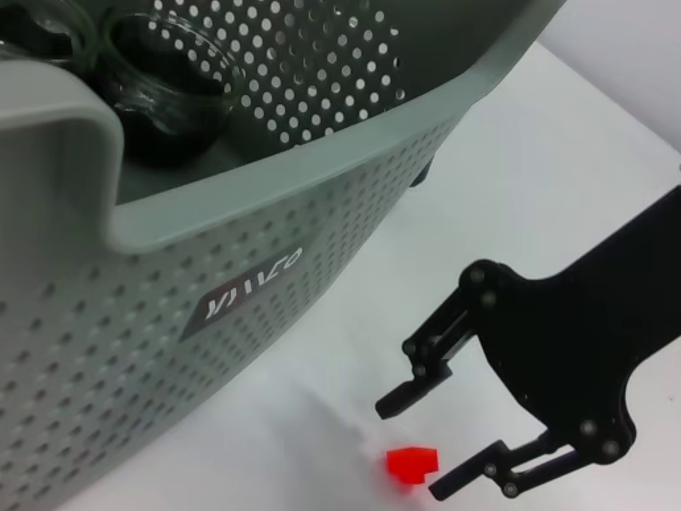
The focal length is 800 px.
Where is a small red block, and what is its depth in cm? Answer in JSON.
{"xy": [411, 461], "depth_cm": 34.0}
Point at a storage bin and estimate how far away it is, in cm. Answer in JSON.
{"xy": [20, 330], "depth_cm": 14.7}
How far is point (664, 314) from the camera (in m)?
0.23
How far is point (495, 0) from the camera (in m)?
0.34
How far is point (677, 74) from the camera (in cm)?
82.8
